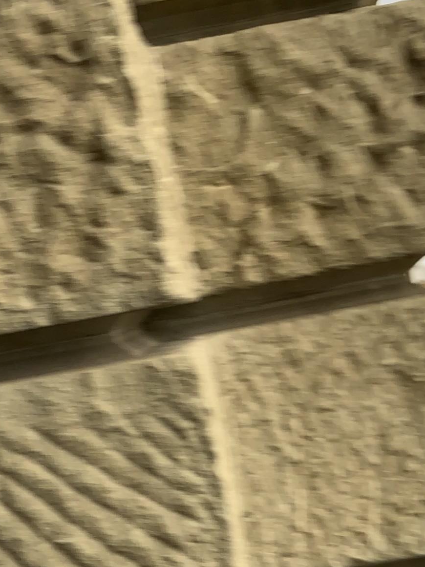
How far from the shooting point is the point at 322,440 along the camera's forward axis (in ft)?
4.45

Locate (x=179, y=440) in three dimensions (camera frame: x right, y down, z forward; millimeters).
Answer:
(-42, 201, 993)

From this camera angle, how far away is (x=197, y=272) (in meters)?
1.25

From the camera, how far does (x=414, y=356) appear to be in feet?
4.45

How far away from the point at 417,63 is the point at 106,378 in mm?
778

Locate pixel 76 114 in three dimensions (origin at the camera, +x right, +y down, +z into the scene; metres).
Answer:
(-0.17, -0.21, 1.00)

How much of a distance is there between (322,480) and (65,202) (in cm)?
68

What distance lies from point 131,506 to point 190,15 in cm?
88

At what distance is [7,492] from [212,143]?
0.68 meters

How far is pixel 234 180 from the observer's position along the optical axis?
53.7 inches

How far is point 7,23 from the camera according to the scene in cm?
100

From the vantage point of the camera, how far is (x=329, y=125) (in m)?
1.35

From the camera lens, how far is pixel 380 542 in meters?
1.35

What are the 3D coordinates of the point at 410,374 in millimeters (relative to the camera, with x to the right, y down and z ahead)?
(344, 159, 1357)

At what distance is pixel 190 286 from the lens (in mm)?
1148

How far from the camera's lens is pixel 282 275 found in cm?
135
